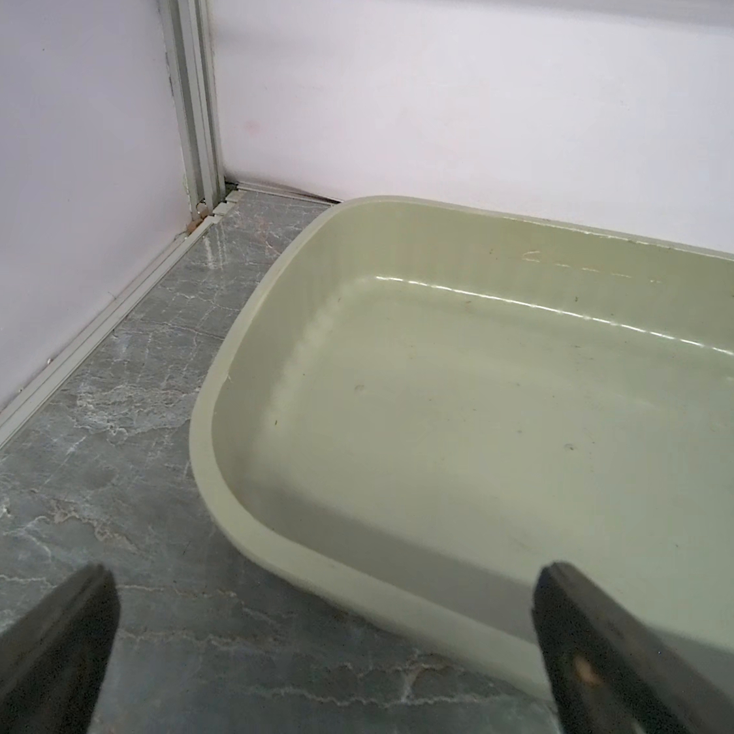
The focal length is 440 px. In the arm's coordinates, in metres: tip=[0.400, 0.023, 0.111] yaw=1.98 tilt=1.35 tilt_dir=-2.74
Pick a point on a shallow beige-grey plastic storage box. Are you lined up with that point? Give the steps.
Shallow beige-grey plastic storage box: pixel (488, 396)
Where the gripper would land if lowered vertically: (306, 715)
Offset right in the image ≈ 0.109 m
Offset up in the image ≈ 0.146 m
Image right, in the arm's axes = (cos(yaw), sin(yaw)) = (cos(1.98), sin(1.98)) = (-0.398, 0.917)
Image up, in the arm's axes = (-sin(yaw), cos(yaw)) = (-0.917, -0.398)
Move = offset right · image right + offset up · image up = 0.109 · (-0.398, 0.917) + 0.146 · (-0.917, -0.398) = (-0.177, 0.042) m
Target = tip + move = (0.400, 0.023) + (-0.177, 0.042) = (0.223, 0.065) m
Length of the move = √((-0.177)² + 0.042²) = 0.182 m
Lined up (within 0.02 m)? 0.182 ≥ 0.02, so no
